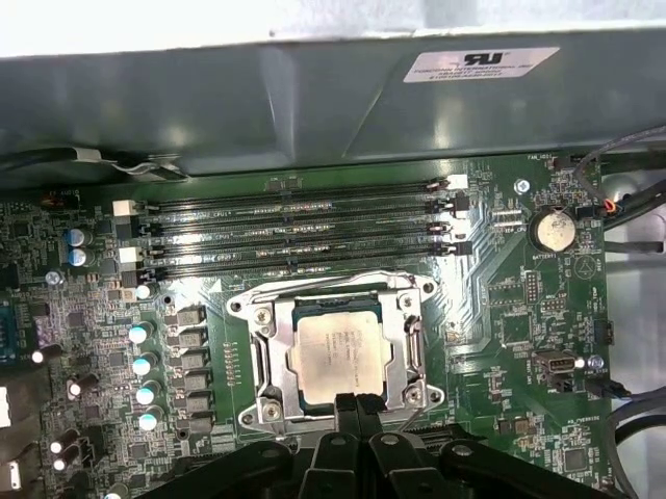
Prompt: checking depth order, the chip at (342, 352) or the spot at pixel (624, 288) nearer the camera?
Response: The chip at (342, 352).

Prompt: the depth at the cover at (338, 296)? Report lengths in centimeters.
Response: 19.7 centimeters.

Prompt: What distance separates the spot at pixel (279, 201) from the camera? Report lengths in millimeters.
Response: 196 millimeters.

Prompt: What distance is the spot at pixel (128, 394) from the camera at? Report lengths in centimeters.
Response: 19.6 centimeters.

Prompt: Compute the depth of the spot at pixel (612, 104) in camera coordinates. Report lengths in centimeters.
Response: 13.5 centimeters.

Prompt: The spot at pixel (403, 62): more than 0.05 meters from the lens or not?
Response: Yep.

